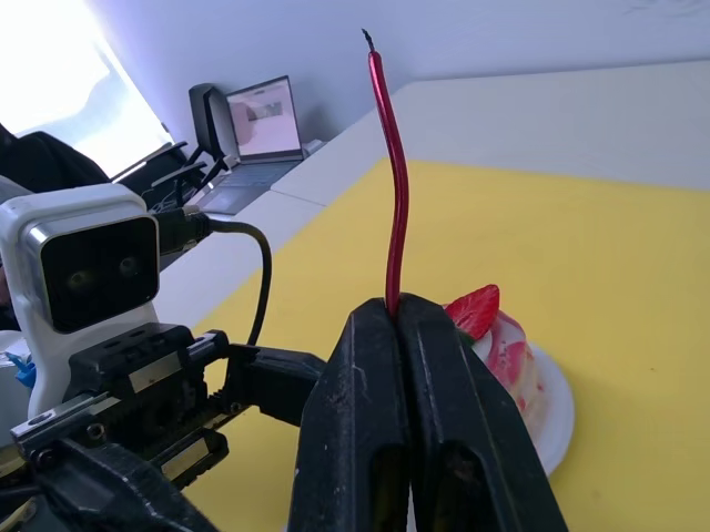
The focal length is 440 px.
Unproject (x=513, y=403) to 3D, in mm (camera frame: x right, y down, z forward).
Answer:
(23, 20, 65)

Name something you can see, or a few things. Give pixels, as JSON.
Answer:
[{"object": "red candle", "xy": [399, 172]}]

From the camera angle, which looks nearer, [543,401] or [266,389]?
[266,389]

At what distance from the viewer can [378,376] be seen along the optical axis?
0.218 feet

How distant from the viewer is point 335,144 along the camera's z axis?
0.80 metres

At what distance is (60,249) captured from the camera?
0.465 ft

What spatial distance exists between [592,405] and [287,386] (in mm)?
191

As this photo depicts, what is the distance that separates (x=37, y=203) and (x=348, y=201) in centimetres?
44.6

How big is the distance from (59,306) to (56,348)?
2.2 centimetres

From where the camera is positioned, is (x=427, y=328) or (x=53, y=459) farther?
(x=53, y=459)

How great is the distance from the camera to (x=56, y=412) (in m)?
0.13

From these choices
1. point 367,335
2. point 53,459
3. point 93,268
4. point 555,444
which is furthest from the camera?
point 555,444

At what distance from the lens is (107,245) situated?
0.15 metres

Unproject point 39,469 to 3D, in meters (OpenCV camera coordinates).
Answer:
(-0.087, 0.055, 0.120)

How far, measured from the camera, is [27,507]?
0.411 ft

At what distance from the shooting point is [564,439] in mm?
233

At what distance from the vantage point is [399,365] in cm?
7.0

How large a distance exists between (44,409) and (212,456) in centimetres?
6.5
